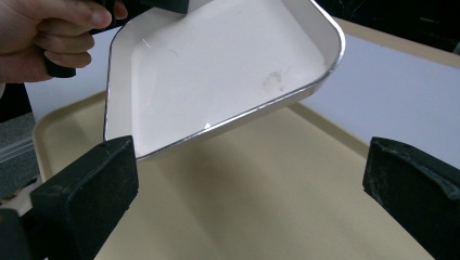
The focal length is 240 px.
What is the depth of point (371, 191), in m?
0.087
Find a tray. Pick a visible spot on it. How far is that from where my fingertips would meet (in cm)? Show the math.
Where the fingertips would meet: pixel (248, 143), depth ≈ 11.2 cm
Tray: pixel (213, 66), depth ≈ 16.7 cm
Forward = object depth − fingertip depth = 16.7 − 11.2 = 5.5 cm
Right of the fingertips ≈ -2.0 cm
Down from the fingertips ≈ -5.1 cm
Straight-line distance = √(forward² + right² + down²) = √(5.5² + (-2.0)² + (-5.1)²) = 7.8 cm
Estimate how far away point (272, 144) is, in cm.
25.2
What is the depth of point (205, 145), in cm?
25.5
